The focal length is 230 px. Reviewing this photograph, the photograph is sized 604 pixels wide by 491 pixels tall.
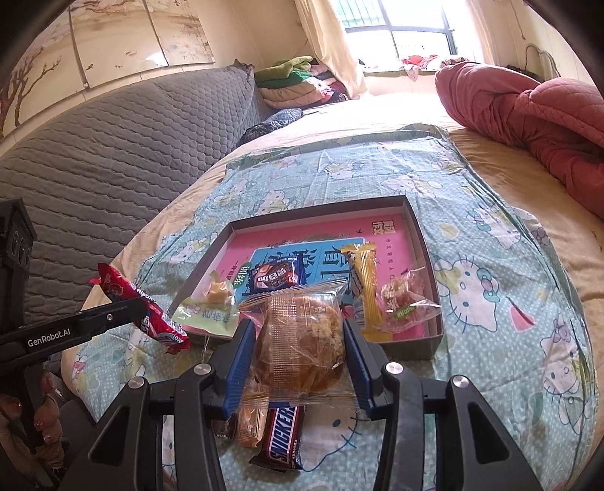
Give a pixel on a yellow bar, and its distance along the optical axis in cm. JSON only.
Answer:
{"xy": [364, 287], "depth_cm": 20.2}

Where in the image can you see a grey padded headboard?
(113, 144)

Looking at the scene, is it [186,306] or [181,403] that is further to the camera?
[186,306]

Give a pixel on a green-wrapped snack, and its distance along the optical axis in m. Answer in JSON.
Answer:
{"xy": [207, 313], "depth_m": 0.259}

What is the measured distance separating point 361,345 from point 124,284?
0.184 metres

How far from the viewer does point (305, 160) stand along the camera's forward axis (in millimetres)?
596

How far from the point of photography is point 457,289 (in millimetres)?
204

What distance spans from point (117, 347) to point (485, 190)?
0.685 m

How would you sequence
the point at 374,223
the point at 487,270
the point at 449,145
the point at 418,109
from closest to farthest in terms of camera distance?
1. the point at 487,270
2. the point at 374,223
3. the point at 449,145
4. the point at 418,109

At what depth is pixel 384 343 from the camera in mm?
159

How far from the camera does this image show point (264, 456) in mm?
132

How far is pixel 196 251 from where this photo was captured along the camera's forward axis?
415 millimetres

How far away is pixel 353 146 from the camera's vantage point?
0.580 m

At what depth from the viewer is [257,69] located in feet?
4.748

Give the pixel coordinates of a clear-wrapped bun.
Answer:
(298, 335)

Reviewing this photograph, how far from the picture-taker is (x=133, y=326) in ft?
0.982

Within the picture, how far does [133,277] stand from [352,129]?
2.695ft

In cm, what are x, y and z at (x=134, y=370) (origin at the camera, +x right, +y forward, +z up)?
(-22.1, 23.0, -14.3)

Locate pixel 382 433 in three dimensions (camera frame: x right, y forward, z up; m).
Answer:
(0.063, 0.133, -0.127)

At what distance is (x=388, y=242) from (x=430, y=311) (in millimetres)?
142

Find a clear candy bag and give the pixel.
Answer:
(405, 301)

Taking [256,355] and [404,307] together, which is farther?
[404,307]
